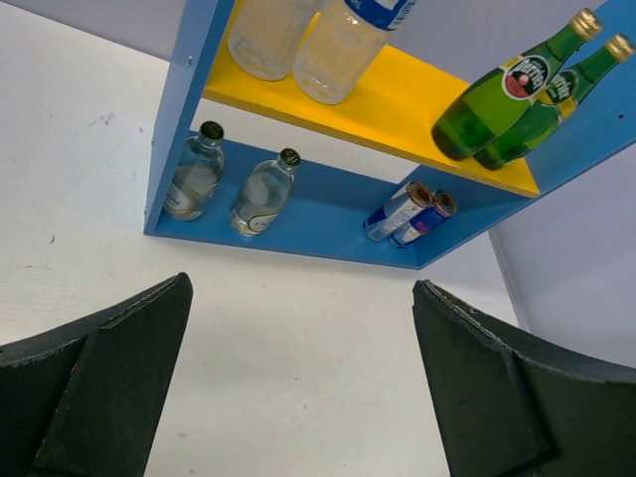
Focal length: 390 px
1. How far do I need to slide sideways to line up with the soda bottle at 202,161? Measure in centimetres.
13.2 cm left
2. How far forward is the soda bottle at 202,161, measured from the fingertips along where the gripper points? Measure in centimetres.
28.0 cm
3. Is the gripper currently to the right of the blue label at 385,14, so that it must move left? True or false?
false
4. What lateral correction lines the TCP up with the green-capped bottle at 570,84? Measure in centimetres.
28.2 cm right
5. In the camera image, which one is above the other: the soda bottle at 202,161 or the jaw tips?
the soda bottle at 202,161
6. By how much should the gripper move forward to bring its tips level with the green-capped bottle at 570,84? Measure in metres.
0.325 m
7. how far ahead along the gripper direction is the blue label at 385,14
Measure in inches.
10.7 in
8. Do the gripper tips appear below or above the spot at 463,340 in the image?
above
